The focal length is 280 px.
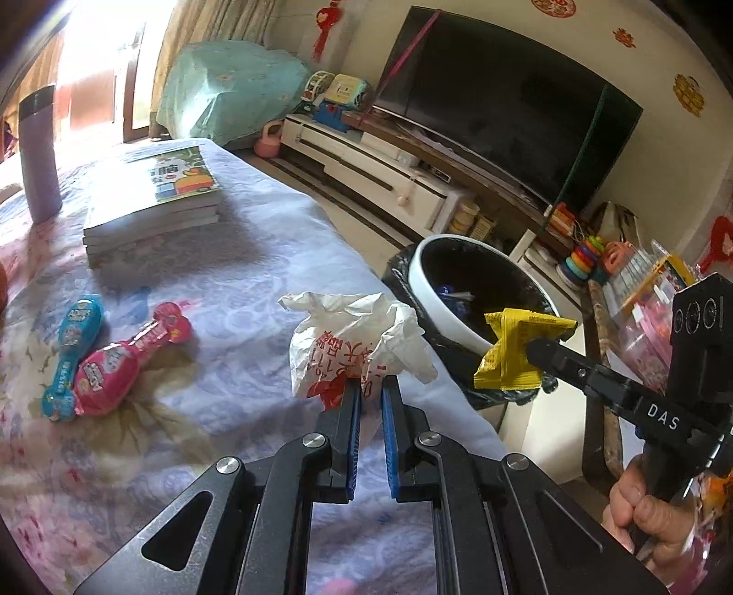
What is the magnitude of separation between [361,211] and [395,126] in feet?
1.59

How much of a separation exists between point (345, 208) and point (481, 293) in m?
1.11

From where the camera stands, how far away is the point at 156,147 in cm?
32.5

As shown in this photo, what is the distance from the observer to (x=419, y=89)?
3.500 ft

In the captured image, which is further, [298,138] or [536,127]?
[298,138]

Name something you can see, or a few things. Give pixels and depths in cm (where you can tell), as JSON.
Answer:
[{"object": "floral tablecloth", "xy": [257, 247], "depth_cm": 24.4}, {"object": "yellow wrapper", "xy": [512, 357], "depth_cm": 14.6}, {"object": "pink candy pack", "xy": [119, 366]}, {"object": "crumpled white plastic bag", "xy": [352, 343], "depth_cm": 11.2}, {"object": "purple flask", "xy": [39, 155]}, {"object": "TV", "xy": [504, 105], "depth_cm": 88.7}]

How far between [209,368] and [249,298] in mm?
65

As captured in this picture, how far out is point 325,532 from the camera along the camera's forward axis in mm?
118

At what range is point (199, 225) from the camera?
0.789 ft

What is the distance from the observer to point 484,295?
37.7 centimetres

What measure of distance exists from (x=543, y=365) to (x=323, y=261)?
7.64 inches

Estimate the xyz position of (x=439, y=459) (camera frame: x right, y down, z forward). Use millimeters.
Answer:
(18, 38, 67)

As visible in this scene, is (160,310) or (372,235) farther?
(372,235)

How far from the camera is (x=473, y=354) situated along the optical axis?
0.22m

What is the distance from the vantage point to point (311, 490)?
62 millimetres

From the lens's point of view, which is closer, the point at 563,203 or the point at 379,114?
the point at 563,203

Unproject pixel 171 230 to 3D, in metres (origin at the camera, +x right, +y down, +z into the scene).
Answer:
(-0.197, -0.084, 0.224)

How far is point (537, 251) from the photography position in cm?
103.7
